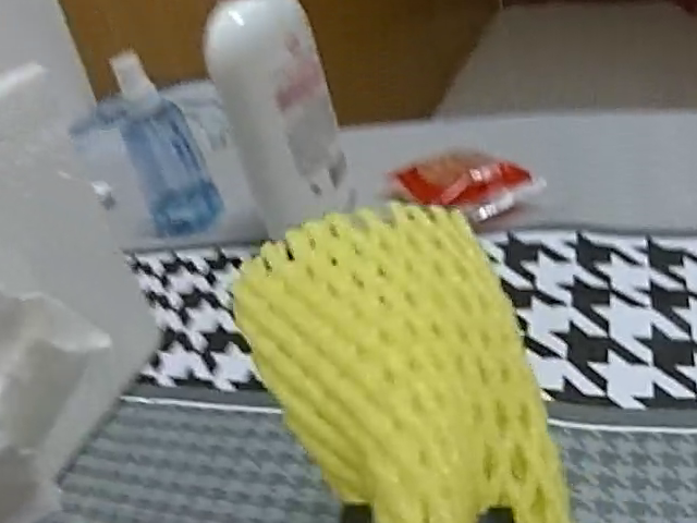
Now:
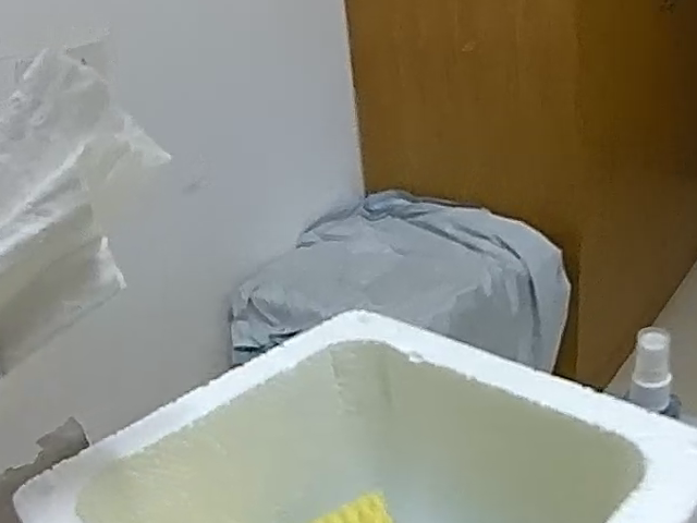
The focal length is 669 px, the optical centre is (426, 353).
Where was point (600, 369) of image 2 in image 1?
hidden
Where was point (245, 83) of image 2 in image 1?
out of view
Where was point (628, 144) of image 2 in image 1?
out of view
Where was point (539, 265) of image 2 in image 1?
hidden
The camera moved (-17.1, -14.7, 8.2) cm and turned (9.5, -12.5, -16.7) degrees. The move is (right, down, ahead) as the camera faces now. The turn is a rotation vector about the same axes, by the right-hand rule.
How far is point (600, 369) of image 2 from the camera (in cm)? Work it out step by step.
Match in image 1: hidden, so can't triangulate
Estimated depth ≈ 174.7 cm
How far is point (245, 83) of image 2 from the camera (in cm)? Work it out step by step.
Match in image 1: out of view, so can't triangulate
Estimated depth ≈ 128.2 cm
